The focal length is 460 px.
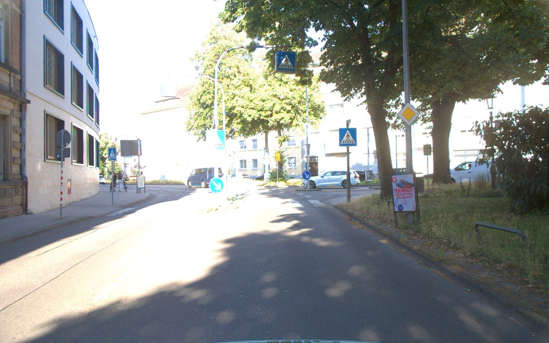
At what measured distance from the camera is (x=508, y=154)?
10.6 meters

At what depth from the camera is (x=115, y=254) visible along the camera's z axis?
28.1 ft

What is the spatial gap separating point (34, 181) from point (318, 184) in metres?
23.5

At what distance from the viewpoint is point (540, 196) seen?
33.8ft

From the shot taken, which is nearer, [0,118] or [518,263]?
[518,263]

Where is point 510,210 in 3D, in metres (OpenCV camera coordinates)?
(5.58, 0.96, 11.14)

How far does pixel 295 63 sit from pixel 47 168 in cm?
1130

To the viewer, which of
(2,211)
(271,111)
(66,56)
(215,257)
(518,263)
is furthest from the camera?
(271,111)

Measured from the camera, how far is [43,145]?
1918 centimetres

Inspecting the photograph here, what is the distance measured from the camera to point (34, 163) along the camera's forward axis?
59.1ft

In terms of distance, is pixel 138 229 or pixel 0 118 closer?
pixel 138 229

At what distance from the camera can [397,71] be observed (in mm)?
16755

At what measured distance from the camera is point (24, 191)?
17105 mm

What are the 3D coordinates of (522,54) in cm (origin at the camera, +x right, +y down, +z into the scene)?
(991, -442, 1879)

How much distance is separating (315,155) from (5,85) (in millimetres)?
53331

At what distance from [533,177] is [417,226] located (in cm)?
267

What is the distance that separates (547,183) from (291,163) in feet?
186

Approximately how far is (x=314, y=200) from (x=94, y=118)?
17.9 metres

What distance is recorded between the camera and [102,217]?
1770 centimetres

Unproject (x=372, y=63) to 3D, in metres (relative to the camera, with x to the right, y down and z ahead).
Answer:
(3.28, -3.52, 16.22)

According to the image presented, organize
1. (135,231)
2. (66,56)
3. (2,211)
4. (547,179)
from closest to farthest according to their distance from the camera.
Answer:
(547,179) < (135,231) < (2,211) < (66,56)

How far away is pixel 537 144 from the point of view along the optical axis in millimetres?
10239

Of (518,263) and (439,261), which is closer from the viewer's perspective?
(518,263)
